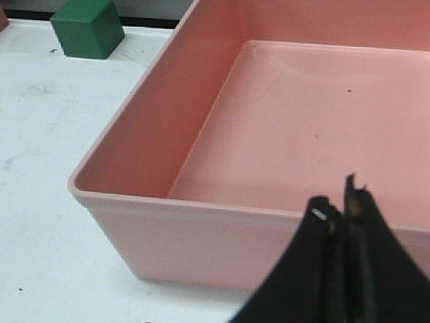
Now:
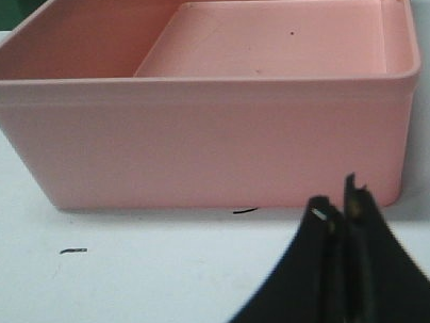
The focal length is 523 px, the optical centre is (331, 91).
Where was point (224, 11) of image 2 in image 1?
[284, 54]
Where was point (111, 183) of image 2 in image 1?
[187, 269]
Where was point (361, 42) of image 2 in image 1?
[415, 107]
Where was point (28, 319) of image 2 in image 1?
out of view
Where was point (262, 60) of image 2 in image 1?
[320, 120]
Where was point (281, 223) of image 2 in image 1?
hidden
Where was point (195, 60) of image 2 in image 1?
[257, 113]
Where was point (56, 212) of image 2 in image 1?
[136, 280]
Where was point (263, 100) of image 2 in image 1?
hidden
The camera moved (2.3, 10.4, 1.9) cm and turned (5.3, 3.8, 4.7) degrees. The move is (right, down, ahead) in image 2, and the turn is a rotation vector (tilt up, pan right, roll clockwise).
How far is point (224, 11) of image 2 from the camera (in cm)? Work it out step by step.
Match in image 1: (284, 54)
Lens distortion: small
With the camera's turn undone = (284, 54) rotated by (-5.3, -3.8, -4.7) degrees = (248, 108)
Parallax in y = 108 - 11 = 97 px
Pixels from centre = 108 - 91 = 17 px
Depth = (focal length * move down - pixels from centre * move ahead) / parallax = (523 * 10.4 - 17 * 1.9) / 97 = (5439.2 - 32.3) / 97 = 5406.9 / 97 = 55.7 cm
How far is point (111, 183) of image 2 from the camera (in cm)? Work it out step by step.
Match in image 1: (187, 269)
Lens distortion: small
With the camera's turn undone = (187, 269) rotated by (-5.3, -3.8, -4.7) degrees = (161, 343)
Parallax in y = 343 - 183 = 160 px
Pixels from centre = 343 - 91 = 252 px
Depth = (focal length * move down - pixels from centre * move ahead) / parallax = (523 * 10.4 - 252 * 1.9) / 160 = (5439.2 - 478.8) / 160 = 4960.4 / 160 = 31.0 cm
